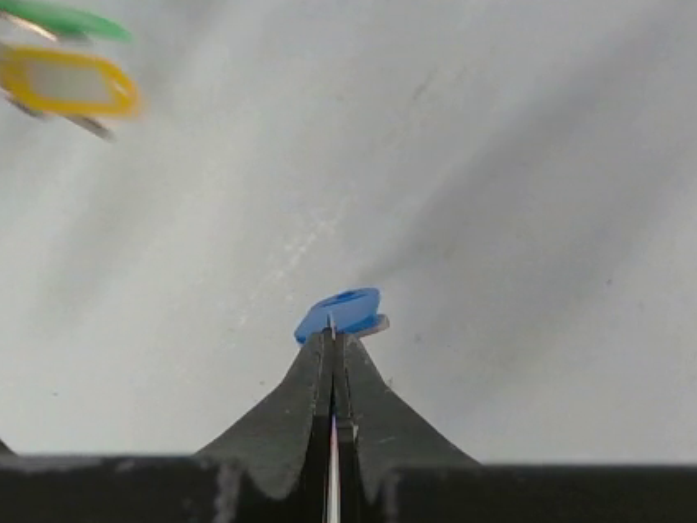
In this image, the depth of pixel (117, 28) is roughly 24.9 cm.
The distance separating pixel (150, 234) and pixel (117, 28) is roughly 8.1 cm.
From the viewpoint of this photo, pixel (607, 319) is 24.1 cm away.
